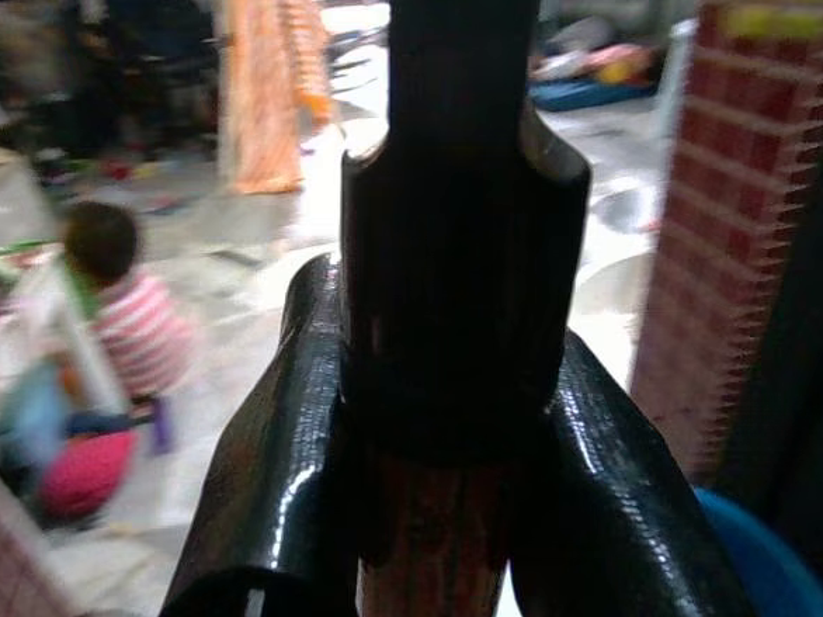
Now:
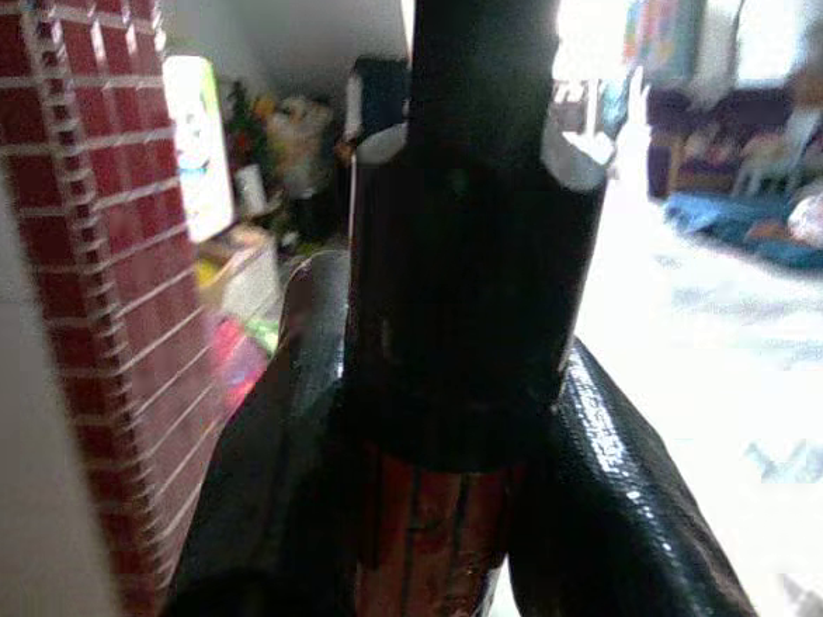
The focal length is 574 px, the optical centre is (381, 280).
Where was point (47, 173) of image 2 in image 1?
out of view
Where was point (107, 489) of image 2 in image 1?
out of view
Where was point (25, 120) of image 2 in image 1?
out of view
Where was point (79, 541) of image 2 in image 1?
out of view
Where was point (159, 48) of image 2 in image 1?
out of view
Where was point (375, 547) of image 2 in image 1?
on the gripper
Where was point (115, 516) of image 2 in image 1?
out of view
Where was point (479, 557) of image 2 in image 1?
on the gripper
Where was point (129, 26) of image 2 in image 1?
out of view
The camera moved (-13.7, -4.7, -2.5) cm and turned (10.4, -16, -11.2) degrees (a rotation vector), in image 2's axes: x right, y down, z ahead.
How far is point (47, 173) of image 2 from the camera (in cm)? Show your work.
Same point in image 1: out of view, so can't triangulate
Estimated depth ≈ 45.1 cm
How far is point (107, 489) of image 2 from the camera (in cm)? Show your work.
Same point in image 1: out of view, so can't triangulate
Estimated depth ≈ 55.7 cm
